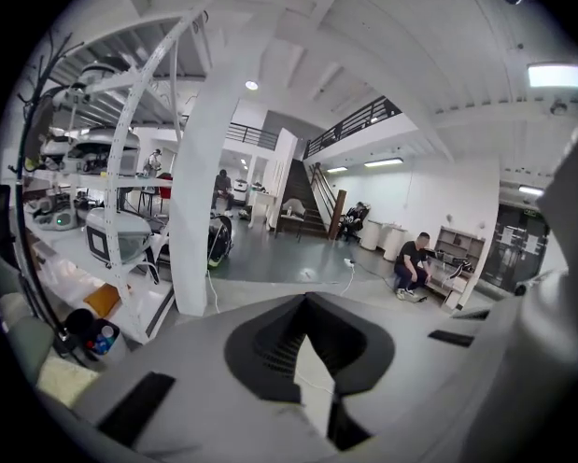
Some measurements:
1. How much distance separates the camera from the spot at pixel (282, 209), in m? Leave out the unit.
2.61
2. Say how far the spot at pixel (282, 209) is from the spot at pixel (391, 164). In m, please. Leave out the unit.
3.01
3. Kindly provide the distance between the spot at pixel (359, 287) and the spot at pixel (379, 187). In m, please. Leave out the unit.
2.96
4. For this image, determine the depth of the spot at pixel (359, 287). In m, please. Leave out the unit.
1.51
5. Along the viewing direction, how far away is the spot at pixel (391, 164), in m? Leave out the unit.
2.83
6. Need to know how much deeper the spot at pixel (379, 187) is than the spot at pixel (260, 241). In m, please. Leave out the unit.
1.08
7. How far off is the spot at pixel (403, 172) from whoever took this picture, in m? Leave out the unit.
2.52
